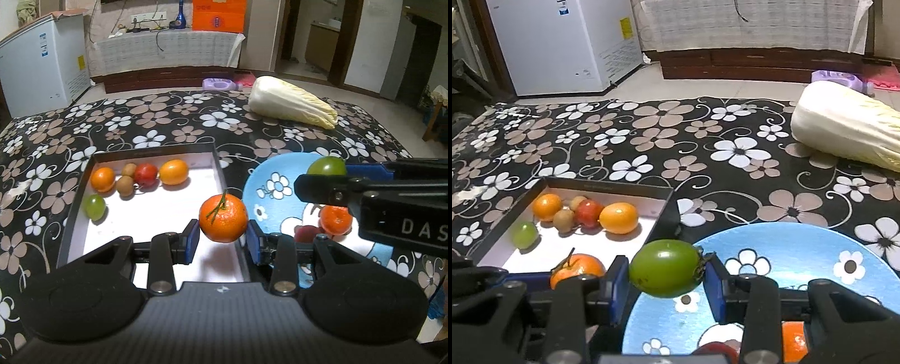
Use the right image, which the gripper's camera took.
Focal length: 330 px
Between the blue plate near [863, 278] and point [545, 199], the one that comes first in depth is the blue plate near [863, 278].
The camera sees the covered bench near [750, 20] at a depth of 154.5 cm.
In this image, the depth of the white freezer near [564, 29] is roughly 173.5 cm.
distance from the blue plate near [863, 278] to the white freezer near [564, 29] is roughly 195.7 cm
